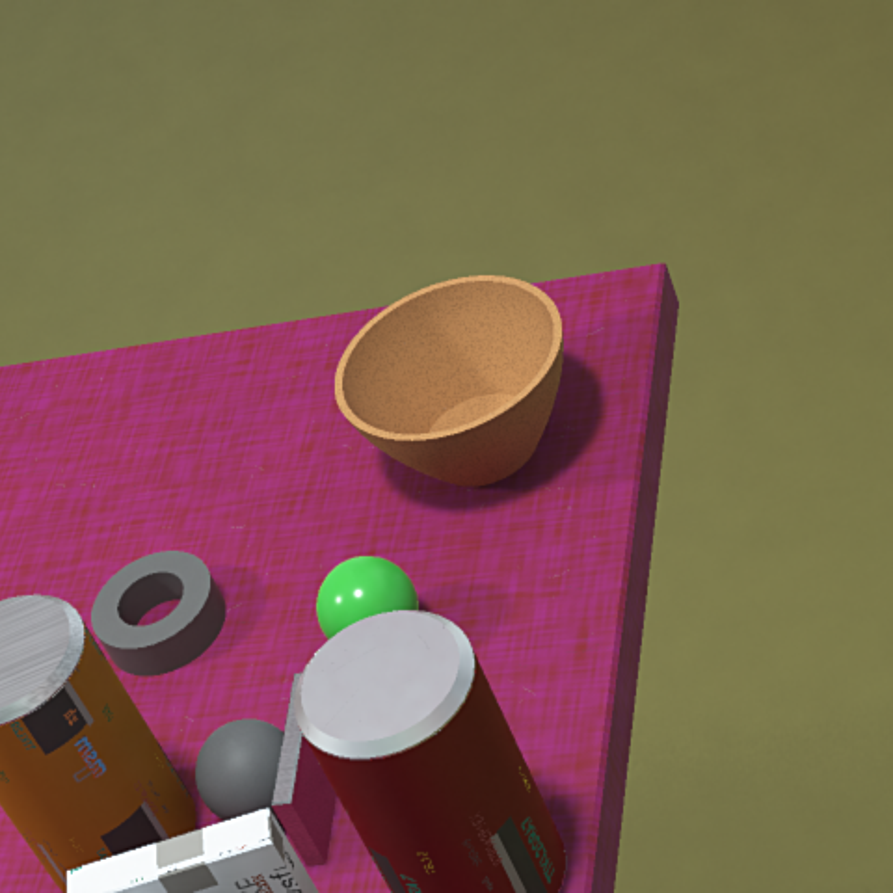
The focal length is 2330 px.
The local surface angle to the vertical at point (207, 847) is 90 deg.
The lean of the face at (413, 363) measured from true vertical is 26 deg.
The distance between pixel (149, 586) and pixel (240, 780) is 160 mm.
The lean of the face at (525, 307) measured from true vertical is 16 deg.
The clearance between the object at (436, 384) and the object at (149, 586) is 91 mm.
